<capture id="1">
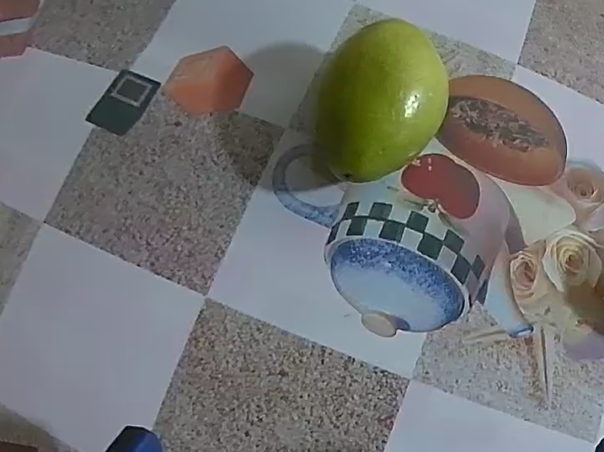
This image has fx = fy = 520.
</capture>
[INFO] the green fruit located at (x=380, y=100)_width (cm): 3.9
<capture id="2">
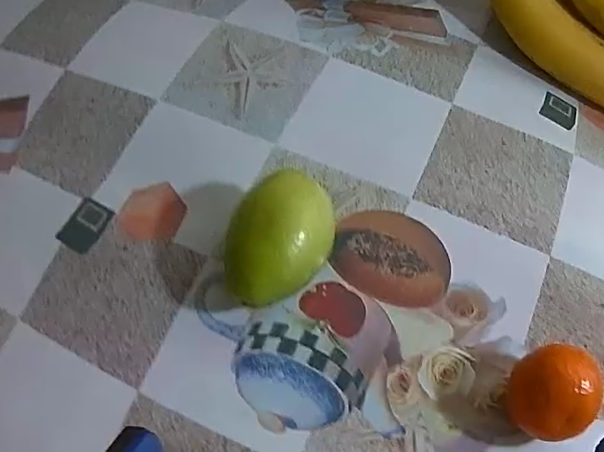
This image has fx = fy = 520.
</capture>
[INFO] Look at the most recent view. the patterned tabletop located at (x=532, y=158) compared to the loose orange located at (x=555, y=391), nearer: loose orange
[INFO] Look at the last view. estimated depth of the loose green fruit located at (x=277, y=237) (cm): 17.7
